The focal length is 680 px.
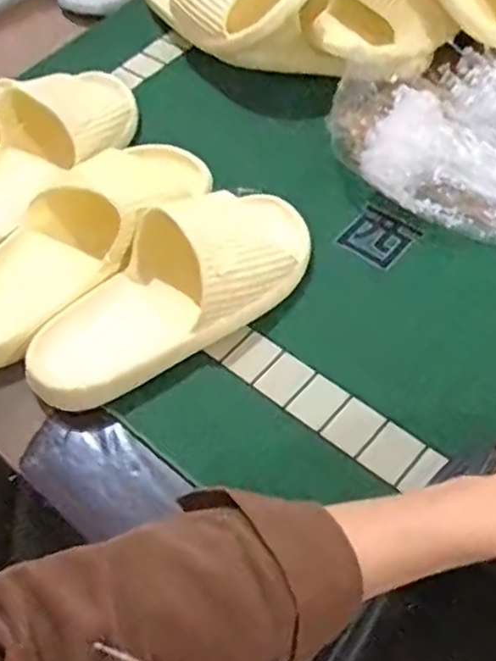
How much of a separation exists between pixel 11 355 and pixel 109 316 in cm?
8.2

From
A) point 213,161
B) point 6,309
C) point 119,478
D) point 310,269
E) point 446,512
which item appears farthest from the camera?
point 213,161

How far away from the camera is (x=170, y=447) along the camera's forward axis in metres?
0.48

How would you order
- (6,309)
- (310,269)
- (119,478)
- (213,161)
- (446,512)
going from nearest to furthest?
1. (446,512)
2. (119,478)
3. (6,309)
4. (310,269)
5. (213,161)

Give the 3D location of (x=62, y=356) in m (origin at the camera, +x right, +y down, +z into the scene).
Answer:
(-0.139, 0.020, 0.500)

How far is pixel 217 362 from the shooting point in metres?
0.52

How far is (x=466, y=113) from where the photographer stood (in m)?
0.64

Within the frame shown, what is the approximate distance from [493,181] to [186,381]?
0.30 metres

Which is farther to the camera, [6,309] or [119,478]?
[6,309]

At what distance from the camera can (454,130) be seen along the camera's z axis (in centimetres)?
60.4

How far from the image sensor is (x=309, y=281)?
563 mm

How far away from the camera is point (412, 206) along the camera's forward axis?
58.4 centimetres

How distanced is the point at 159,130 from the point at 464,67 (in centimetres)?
32.0

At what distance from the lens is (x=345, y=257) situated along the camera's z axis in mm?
579

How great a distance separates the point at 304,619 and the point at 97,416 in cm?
23.9

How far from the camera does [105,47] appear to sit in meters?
0.85

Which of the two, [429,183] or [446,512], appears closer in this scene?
[446,512]

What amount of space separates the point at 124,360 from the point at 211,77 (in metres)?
0.40

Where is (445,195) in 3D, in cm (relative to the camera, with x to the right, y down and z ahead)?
(16.1, -11.0, 57.9)

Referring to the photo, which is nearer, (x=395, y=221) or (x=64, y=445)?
(x=64, y=445)

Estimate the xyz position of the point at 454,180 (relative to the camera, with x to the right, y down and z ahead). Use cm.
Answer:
(16.8, -12.2, 58.0)

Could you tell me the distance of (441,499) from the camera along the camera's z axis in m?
0.34

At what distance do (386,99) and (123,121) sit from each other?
9.82 inches
